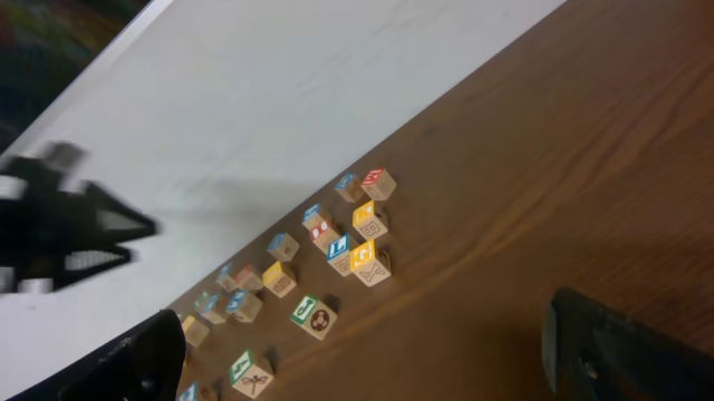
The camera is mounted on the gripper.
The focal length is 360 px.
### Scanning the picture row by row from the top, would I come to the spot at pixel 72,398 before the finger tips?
no

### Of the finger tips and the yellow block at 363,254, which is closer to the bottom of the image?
the finger tips

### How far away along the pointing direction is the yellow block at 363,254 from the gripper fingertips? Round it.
9in

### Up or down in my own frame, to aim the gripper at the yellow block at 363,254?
down

